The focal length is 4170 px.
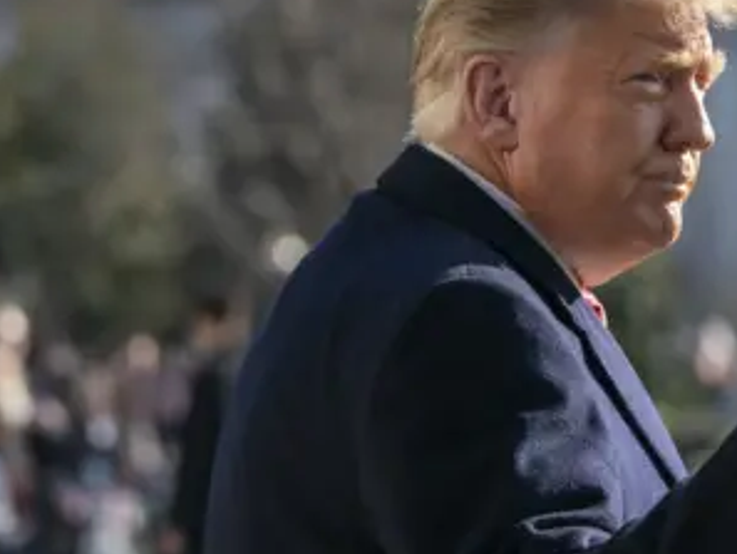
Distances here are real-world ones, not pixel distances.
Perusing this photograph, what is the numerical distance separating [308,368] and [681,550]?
0.44 meters

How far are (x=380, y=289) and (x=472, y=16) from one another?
0.26 metres

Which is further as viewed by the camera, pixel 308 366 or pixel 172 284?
pixel 172 284

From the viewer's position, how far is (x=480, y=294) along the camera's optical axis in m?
3.53

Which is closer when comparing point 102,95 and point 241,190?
point 241,190

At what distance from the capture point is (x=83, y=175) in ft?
255

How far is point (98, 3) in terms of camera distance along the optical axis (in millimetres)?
76377

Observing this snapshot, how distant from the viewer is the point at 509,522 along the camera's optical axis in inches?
133

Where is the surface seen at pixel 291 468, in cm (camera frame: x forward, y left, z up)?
(361, 7, -17)

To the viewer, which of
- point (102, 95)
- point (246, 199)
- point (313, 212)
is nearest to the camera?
point (313, 212)

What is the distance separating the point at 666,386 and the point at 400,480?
2523 inches

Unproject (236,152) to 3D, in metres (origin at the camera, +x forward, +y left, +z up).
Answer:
(60.91, 1.92, 1.81)

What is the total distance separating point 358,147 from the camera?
51.0 m

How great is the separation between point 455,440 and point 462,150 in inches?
15.6

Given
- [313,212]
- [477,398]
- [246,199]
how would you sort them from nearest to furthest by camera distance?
[477,398], [313,212], [246,199]

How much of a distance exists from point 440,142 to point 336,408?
328mm

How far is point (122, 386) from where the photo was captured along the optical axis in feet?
74.8

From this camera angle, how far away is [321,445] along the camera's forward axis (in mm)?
3580

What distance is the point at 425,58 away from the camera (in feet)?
12.4

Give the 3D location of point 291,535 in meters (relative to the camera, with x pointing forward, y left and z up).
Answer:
(3.61, 0.07, -0.22)

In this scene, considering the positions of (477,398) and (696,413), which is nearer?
(477,398)

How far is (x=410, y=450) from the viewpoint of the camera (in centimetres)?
345

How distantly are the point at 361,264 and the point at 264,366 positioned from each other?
0.13 meters
